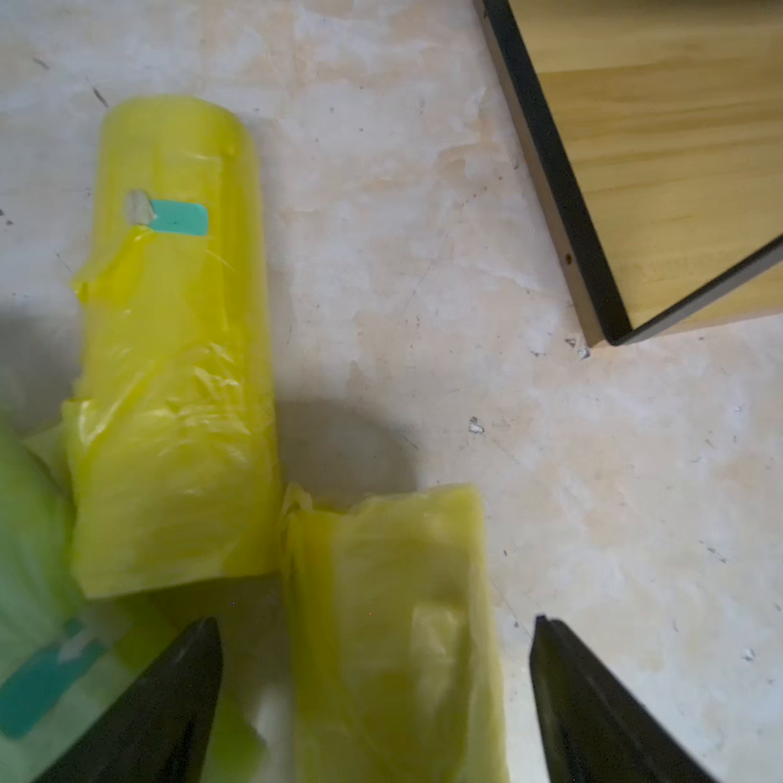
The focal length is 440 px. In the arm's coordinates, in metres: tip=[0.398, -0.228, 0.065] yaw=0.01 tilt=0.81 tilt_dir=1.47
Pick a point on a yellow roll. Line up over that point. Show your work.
Yellow roll: at (168, 417)
Where the gripper would land: (384, 642)
Gap right in the image: about -0.054 m
Gap up in the image: about 0.047 m
Image right, in the arm's axes = (cos(yaw), sin(yaw)) = (cos(0.01), sin(0.01)) = (1.000, 0.010)
Image up, in the arm's axes = (-sin(yaw), cos(yaw)) = (-0.010, 1.000)
Move = gap right * image right + gap up * image up = -0.054 * (1.000, 0.010) + 0.047 * (-0.010, 1.000) = (-0.054, 0.046) m
Target = tip + move = (0.398, -0.228) + (-0.054, 0.046) = (0.344, -0.182) m
Distance to move = sqrt((-0.054)^2 + 0.046^2) = 0.071 m
Lined up already (within 0.02 m)? 0.071 >= 0.02, so no
